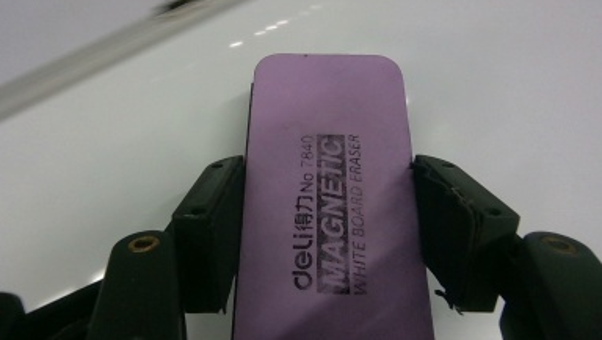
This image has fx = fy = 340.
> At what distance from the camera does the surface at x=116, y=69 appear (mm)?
Close to 148mm.
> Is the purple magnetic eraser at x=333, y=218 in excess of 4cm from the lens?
Yes
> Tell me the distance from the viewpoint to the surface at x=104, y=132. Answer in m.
The depth is 0.136m.
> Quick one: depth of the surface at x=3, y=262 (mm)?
Roughly 117mm.
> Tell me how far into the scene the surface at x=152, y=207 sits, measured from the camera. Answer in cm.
About 12.4cm from the camera.
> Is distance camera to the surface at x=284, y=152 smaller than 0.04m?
No
